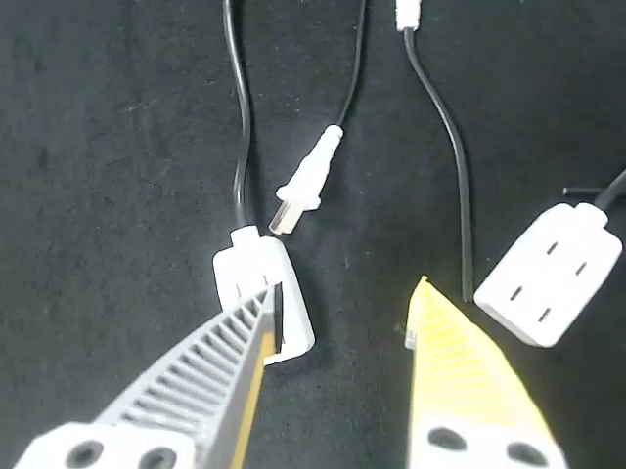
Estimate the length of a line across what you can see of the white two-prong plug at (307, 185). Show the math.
Real size ≈ 4.4 cm
Endpoints: (272, 232), (334, 152)
Size in the image = √((334 - 272)² + (232 - 152)²) = 101 px
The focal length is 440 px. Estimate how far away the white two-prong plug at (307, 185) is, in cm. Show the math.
Depth = focal length · real size / size in the image = 440 · 4.4 / 101 = 19.2 cm
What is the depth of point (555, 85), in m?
0.193
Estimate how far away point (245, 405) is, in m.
0.096
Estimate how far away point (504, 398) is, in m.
0.086
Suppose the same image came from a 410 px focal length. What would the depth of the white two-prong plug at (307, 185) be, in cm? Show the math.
Depth = focal length · real size / size in the image = 410 · 4.4 / 101 = 17.9 cm
